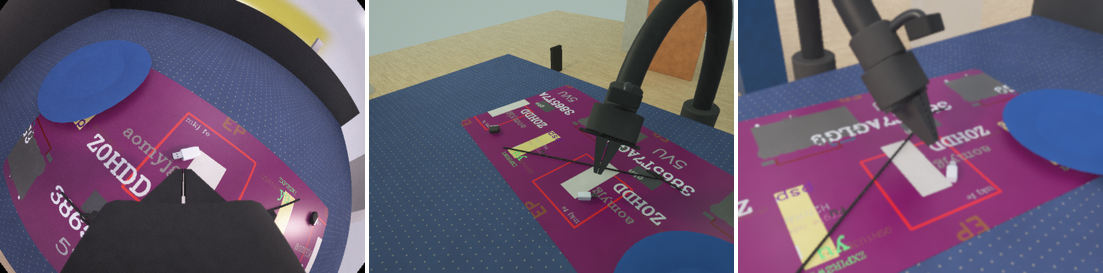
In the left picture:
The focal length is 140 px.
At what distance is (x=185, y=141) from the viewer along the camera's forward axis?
0.623ft

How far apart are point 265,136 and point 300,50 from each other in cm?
48.9

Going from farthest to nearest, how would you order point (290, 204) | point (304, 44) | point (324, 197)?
point (304, 44) → point (324, 197) → point (290, 204)

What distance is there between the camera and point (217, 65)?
297mm

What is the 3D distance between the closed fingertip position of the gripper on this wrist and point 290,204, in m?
0.206

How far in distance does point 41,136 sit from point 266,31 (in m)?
0.737

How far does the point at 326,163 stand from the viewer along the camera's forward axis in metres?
0.239

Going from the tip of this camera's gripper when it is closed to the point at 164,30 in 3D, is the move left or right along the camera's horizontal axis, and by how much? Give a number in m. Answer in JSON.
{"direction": "left", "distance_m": 0.059}

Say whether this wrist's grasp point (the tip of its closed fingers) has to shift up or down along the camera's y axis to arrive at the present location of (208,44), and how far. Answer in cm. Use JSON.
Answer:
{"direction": "up", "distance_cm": 31.7}

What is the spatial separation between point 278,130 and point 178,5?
62.8cm

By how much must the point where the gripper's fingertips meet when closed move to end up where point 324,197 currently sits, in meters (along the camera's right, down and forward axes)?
(0.362, 0.118, 0.057)

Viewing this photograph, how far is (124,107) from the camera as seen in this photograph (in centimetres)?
19.6

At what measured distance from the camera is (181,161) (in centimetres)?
17.6

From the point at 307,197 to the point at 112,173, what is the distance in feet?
1.174

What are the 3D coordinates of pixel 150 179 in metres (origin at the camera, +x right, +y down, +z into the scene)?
(-0.038, 0.052, 0.158)

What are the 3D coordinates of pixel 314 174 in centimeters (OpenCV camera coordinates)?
(31.3, 8.9, 21.3)

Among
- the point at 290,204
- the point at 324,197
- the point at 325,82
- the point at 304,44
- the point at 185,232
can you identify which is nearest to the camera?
the point at 185,232

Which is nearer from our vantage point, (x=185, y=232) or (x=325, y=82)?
(x=185, y=232)

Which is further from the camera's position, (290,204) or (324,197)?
(324,197)

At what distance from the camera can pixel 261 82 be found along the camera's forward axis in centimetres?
30.9

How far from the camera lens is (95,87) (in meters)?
0.199

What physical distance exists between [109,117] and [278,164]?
11.57 inches

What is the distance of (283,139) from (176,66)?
0.273 metres

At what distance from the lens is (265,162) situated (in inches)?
7.81

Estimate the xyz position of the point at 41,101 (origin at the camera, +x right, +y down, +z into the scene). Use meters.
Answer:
(-0.264, -0.065, 0.155)

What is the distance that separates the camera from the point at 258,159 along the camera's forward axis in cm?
19.9
